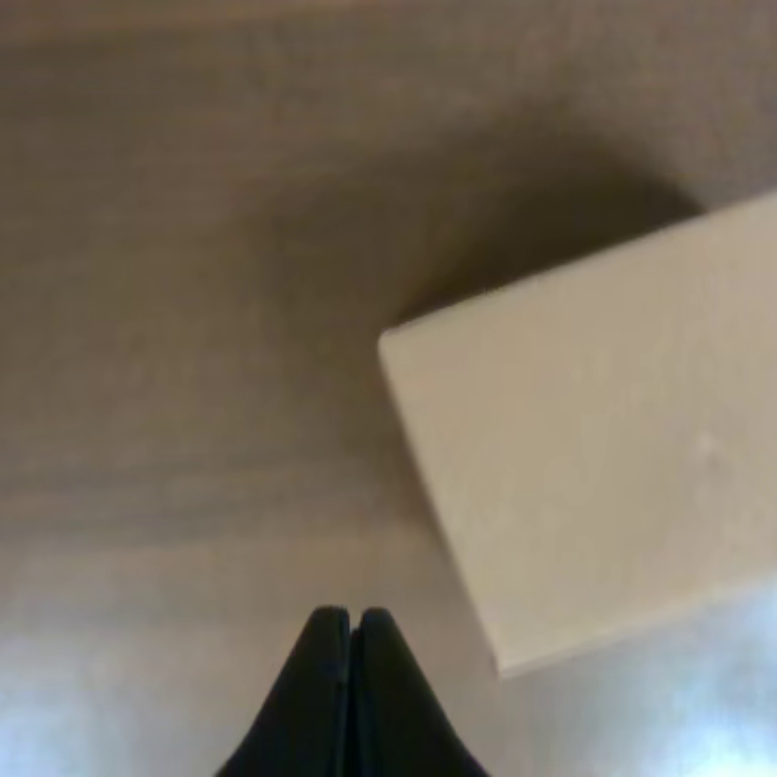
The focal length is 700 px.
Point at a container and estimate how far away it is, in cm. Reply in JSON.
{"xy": [689, 441], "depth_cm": 27.4}
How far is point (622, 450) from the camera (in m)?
0.275
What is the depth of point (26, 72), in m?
0.369
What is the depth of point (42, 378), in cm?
37.7
